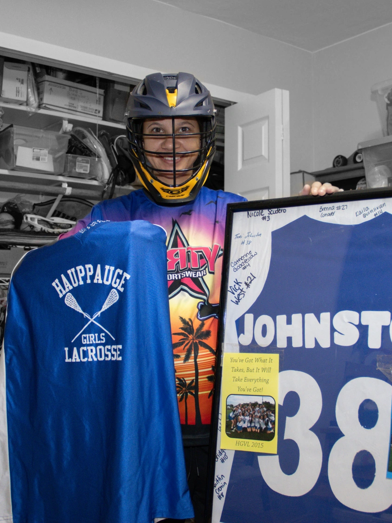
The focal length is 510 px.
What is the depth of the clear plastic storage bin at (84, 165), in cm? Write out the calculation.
Opposite edges: (63, 172), (105, 178)
Actual span ≈ 26.2 cm
Span in the image = √((105 − 63)² + (178 − 172)²) = 42 px
Depth = focal length × actual span / span in the image = 510 × 26.2 / 42 = 318.1 cm
